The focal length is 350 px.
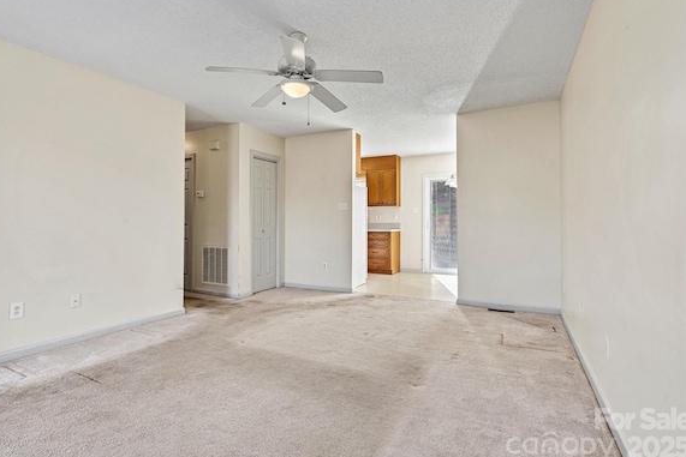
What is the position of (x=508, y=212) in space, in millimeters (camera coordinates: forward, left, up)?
(4297, -2015, 192)

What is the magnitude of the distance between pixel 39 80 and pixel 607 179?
163 inches

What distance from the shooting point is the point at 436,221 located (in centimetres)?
734

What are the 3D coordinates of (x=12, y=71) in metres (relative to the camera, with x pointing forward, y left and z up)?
(2.63, 2.57, 1.23)

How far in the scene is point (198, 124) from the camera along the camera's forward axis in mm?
4888

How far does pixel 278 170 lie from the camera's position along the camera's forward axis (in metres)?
5.73

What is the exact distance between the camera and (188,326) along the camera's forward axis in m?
3.54

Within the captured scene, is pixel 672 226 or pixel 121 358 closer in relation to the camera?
pixel 672 226

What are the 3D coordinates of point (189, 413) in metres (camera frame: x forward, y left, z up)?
(1.94, 0.86, -1.03)

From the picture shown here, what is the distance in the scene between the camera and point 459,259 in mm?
4556

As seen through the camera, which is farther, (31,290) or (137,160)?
(137,160)

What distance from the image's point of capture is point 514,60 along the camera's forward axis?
3.00 metres

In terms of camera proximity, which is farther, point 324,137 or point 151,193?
point 324,137

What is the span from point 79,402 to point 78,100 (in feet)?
8.30

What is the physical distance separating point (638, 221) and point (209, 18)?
8.81ft

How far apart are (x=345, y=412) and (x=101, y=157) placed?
3.11 meters

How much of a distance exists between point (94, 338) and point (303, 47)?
3.11 metres

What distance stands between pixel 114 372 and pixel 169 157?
2348 mm

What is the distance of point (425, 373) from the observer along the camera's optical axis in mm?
2493

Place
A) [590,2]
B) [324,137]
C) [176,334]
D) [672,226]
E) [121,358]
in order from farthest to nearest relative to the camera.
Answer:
[324,137] > [176,334] > [121,358] > [590,2] > [672,226]

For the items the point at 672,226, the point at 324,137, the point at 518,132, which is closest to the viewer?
the point at 672,226

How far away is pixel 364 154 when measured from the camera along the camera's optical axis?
22.9ft

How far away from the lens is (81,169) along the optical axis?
3066 millimetres
